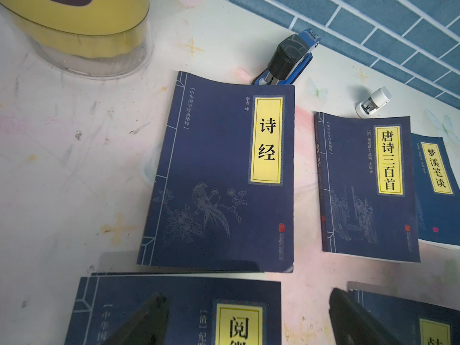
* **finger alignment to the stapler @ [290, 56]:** right 43 mm, up 108 mm
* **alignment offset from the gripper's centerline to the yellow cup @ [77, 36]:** left 126 mm, up 115 mm
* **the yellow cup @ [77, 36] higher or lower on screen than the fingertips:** higher
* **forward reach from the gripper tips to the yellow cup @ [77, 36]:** 111 mm
